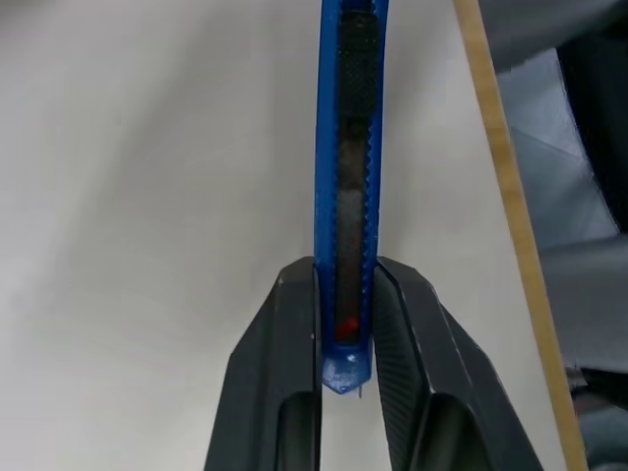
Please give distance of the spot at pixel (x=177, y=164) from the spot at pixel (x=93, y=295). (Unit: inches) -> 1.8
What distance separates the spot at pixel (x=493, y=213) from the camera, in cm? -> 11.7
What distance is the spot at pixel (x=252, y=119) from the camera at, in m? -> 0.118
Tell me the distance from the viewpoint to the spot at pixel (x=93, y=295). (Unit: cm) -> 11.6
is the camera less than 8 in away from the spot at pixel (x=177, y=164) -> Yes
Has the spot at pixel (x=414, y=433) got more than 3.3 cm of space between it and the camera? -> Yes
